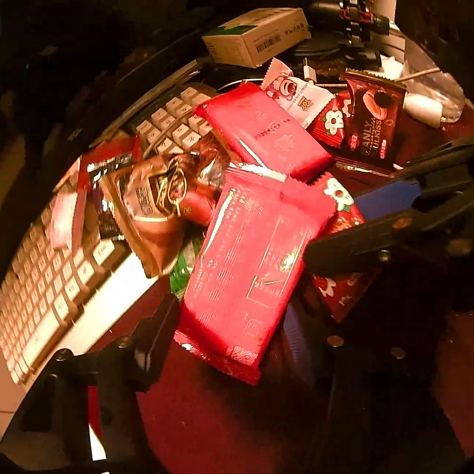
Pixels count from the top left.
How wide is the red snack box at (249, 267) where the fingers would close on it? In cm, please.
4.8 cm
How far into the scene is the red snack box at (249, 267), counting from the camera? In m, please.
0.105 m
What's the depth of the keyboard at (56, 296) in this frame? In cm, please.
15.6 cm
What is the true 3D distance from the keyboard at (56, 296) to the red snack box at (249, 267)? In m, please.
0.180 m
